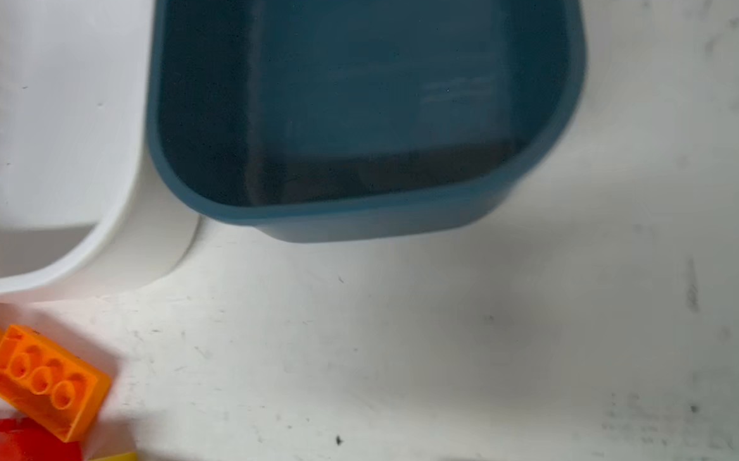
Checking: how far is the point at (190, 200) from my camera right now (cm)? Digits only. 15.8
I want to know how far the point at (376, 232) is from the camera. Report lengths in cm. Digits only. 18.8
Distance from camera to the point at (680, 87): does it exceed 15 cm? yes
How far back from the lens is the point at (541, 428) (cm)? Digits only. 17.2
What's the distance from my viewpoint to the point at (22, 100) (cm)? Digits only. 28.0
distance from camera to the point at (466, 346) (cm)? Digits only. 18.8
Depth estimate for the point at (489, 35), please. Report lengths in cm. Digits only. 22.7
